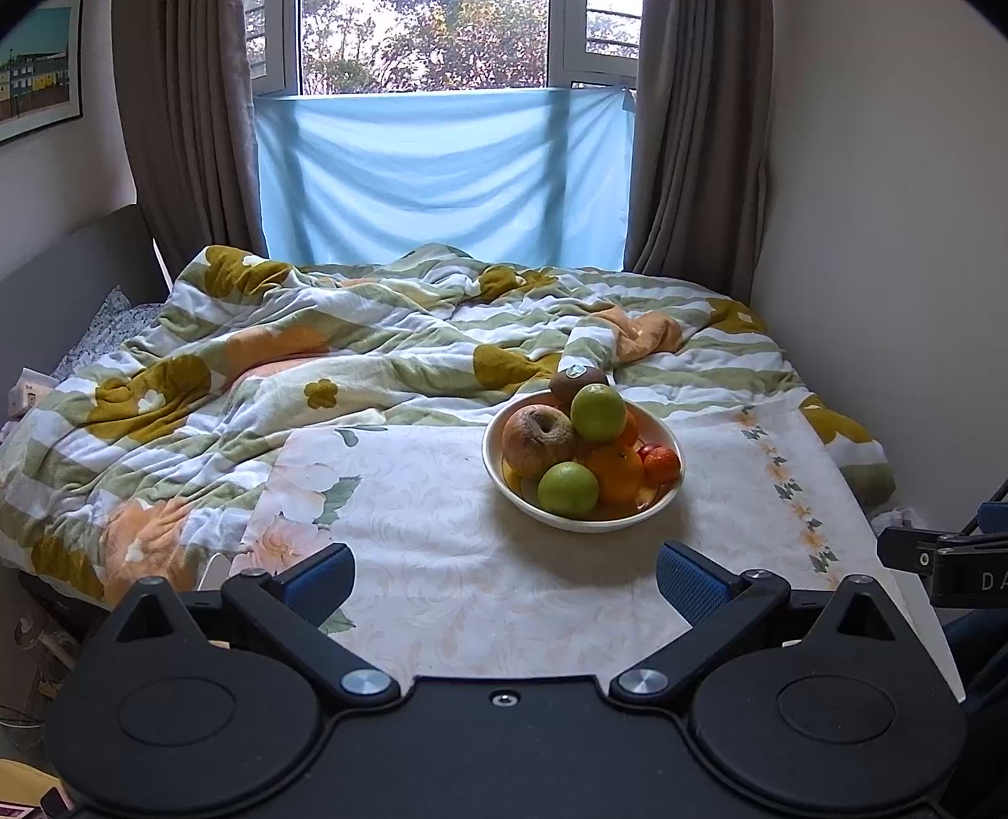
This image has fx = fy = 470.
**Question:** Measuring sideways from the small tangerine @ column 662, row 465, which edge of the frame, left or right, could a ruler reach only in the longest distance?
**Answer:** left

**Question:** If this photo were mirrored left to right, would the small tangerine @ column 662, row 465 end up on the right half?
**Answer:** no

